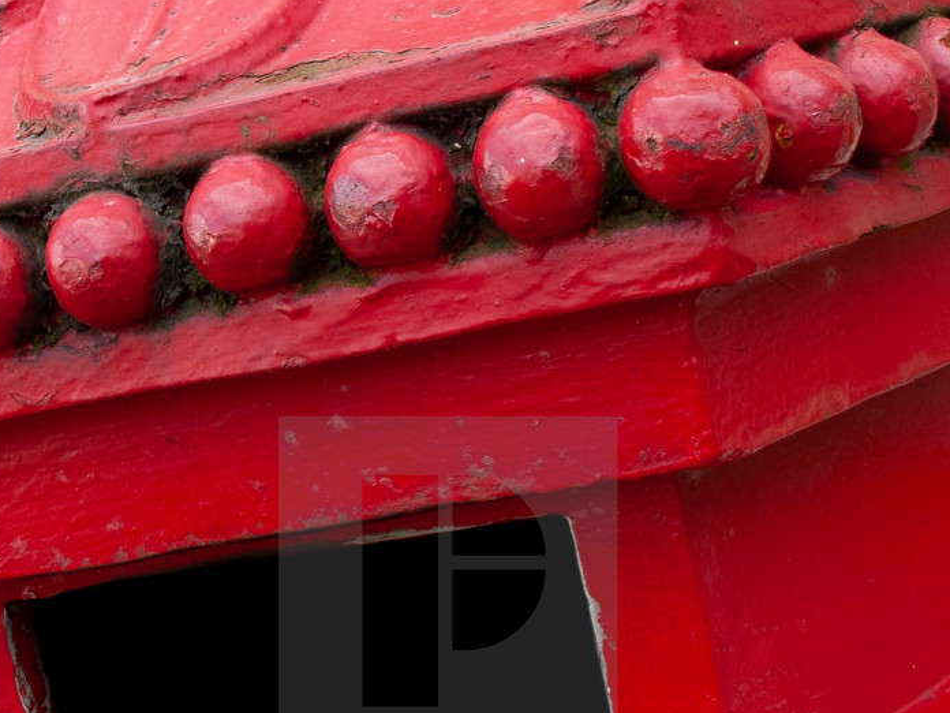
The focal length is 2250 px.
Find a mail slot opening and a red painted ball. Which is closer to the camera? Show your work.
Mail slot opening: pixel (322, 653), depth ≈ 82.6 cm
Red painted ball: pixel (692, 135), depth ≈ 50.1 cm
Compare the depths: 50.1 < 82.6
Closer: red painted ball
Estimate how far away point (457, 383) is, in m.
0.550
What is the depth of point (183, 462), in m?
0.567
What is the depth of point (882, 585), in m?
0.616
